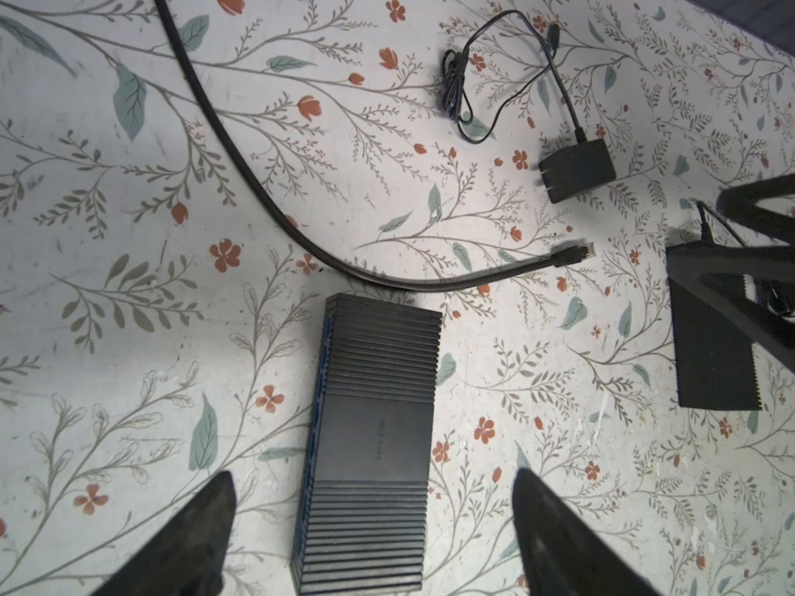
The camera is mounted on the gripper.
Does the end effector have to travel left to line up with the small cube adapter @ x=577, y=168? No.
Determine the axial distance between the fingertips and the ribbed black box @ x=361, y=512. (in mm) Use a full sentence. The along-axis distance from the fingertips to the ribbed black box @ x=361, y=512 works out to 48 millimeters.
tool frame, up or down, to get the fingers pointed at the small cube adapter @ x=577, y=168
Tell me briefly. It's up.
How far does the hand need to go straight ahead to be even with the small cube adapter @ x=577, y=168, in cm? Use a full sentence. The along-axis distance from the fingertips to the small cube adapter @ x=577, y=168 works out to 21.1 centimeters.
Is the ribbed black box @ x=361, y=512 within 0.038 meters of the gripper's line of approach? No.
